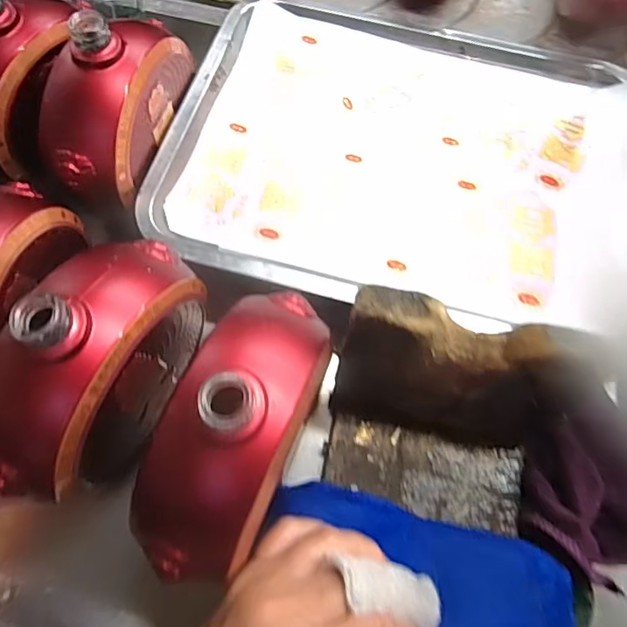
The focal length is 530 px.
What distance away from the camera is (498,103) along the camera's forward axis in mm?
400

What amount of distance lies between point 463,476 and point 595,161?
24.4cm

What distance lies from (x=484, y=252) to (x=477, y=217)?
28mm

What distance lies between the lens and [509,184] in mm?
380

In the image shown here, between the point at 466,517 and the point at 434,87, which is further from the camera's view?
the point at 434,87

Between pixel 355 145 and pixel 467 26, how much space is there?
194 millimetres

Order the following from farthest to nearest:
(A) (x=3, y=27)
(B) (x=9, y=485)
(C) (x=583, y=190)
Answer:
(C) (x=583, y=190) → (A) (x=3, y=27) → (B) (x=9, y=485)

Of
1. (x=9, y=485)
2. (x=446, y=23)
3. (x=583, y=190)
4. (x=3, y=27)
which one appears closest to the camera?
(x=9, y=485)

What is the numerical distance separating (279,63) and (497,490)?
0.34 m

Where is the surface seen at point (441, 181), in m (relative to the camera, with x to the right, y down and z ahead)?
(0.096, -0.102, 0.380)

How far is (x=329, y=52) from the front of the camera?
1.340 ft

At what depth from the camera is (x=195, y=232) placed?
1.148 feet

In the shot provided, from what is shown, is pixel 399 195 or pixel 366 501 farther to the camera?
pixel 399 195

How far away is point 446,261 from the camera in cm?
35.9

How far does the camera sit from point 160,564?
253 mm

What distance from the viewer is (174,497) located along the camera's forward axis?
0.25 meters

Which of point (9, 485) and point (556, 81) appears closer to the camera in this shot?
point (9, 485)

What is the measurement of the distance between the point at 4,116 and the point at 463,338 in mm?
310

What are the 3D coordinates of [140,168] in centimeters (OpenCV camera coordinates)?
(-11.5, -10.0, 34.0)

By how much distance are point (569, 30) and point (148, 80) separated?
1.276 feet

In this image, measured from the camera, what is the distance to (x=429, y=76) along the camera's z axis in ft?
1.33

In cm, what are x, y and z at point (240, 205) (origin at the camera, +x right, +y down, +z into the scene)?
(-5.1, -8.1, 36.4)

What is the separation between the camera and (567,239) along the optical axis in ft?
1.19
